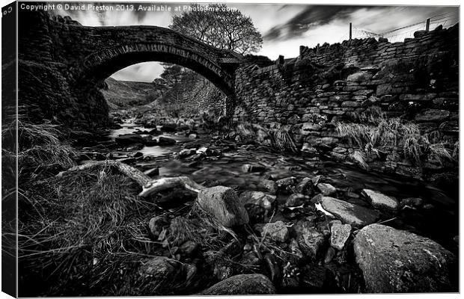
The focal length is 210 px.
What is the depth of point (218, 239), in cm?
183.5
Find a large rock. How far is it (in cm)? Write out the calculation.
Pixel: (403, 261)
Opposite edges: (354, 247), (456, 277)
Span in pixels = sqrt((456 - 354)^2 + (277 - 247)^2) = 106 px
Physical span ≈ 80.8 cm
Depth = focal length * physical span / span in pixels = 210 * 80.8 / 106 = 160.1 cm
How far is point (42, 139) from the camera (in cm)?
231.6
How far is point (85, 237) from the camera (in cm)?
169.3
